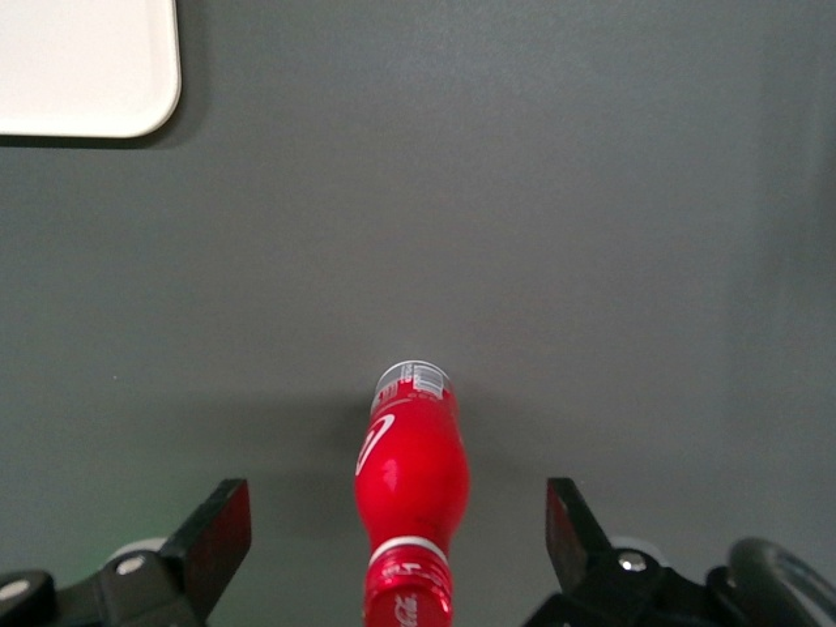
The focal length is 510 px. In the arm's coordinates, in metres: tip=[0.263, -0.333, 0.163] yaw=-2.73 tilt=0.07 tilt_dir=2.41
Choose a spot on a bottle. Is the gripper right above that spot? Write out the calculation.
Bottle: pixel (410, 473)
Going straight down, the gripper lands at: (402, 347)
Gap right in the image ~ 0.005 m
Gap up in the image ~ -0.013 m
Image right, in the arm's axes = (cos(yaw), sin(yaw)) = (cos(-2.73), sin(-2.73)) = (-0.916, -0.400)
Image up, in the arm's axes = (-sin(yaw), cos(yaw)) = (0.400, -0.916)
Move = gap right * image right + gap up * image up = 0.005 * (-0.916, -0.400) + (-0.013) * (0.400, -0.916) = (-0.010, 0.010) m
Target = tip + move = (0.263, -0.333) + (-0.010, 0.010) = (0.253, -0.323) m
Length of the move = sqrt((-0.010)**2 + 0.010**2) = 0.014 m
Lined up (within 0.02 m)? 0.014 < 0.02, so yes
